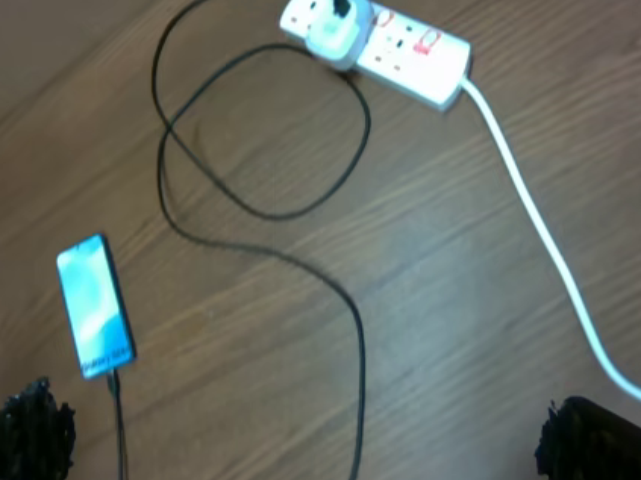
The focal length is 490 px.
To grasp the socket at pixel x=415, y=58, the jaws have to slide right.
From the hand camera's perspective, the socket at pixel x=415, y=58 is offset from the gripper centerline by 0.03 m up.
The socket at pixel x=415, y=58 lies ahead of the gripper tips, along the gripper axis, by 0.43 m.
